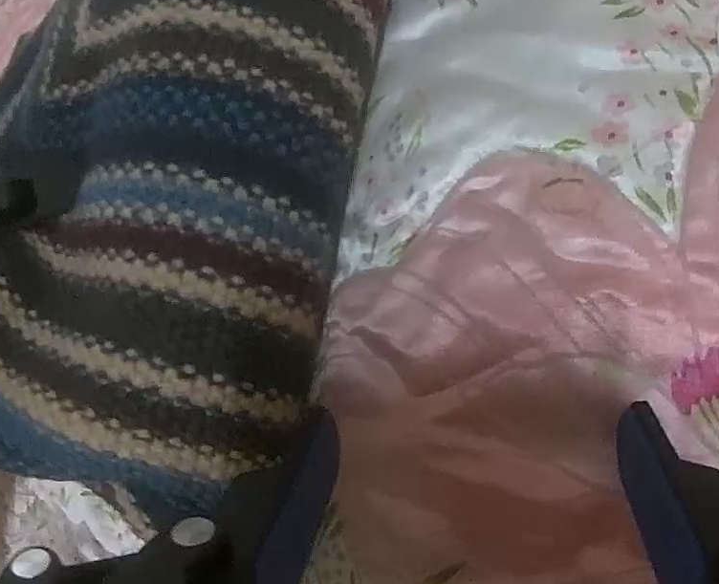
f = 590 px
Checking the surface at column 377, row 375 against the surface at column 291, row 490, the one with less depth is the surface at column 291, row 490.
Checking the surface at column 682, row 476 against the surface at column 321, row 243, the one with less depth is the surface at column 682, row 476.
The distance from the camera to the surface at column 503, row 13 is 6 inches.
The scene depth at the surface at column 522, row 90 is 6 inches.
From the viewpoint of this photo, the surface at column 323, row 531 is 6 inches away.
